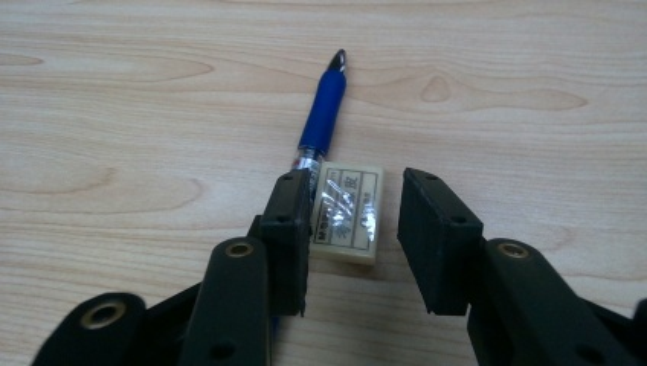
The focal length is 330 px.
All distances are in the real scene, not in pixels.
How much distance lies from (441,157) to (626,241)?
64 mm

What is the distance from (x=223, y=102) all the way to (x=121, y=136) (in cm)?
4.8

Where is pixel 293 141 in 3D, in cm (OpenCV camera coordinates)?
(-1.2, -1.7, 13.8)

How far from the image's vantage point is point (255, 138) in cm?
14.0

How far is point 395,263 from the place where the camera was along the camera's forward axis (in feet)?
0.368

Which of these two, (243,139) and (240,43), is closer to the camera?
(243,139)

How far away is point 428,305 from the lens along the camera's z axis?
3.10 inches

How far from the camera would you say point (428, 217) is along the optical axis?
0.078 metres

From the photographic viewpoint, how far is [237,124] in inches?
5.70

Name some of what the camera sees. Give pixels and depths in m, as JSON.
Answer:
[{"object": "small cream eraser", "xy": [347, 212], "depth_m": 0.108}, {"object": "blue pen", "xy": [321, 121], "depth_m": 0.130}]

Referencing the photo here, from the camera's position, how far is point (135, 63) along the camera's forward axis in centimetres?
16.9

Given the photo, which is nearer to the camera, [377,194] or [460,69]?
[377,194]

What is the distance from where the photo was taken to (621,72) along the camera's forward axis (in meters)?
0.137

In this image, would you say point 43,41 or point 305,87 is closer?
point 305,87

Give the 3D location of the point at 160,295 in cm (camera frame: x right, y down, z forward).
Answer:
(-5.7, 3.9, 11.5)

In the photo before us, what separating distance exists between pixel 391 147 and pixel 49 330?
0.139 m

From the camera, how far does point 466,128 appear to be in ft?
0.434

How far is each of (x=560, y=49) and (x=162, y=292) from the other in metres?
0.190
